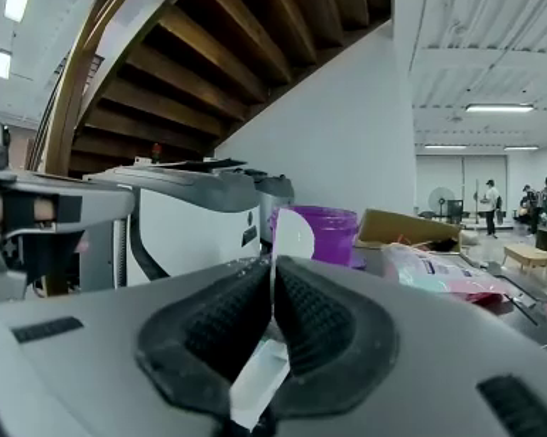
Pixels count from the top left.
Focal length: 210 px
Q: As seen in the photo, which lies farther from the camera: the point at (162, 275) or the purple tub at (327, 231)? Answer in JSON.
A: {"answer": "point at (162, 275)"}
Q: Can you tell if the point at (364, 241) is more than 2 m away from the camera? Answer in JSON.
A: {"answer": false}
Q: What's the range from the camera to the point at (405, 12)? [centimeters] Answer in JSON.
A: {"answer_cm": 91.8}
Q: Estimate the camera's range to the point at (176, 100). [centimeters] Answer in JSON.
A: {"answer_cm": 133.6}
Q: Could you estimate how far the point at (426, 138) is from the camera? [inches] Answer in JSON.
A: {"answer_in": 138.5}
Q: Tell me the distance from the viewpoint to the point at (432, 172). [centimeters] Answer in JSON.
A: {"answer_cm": 411.0}
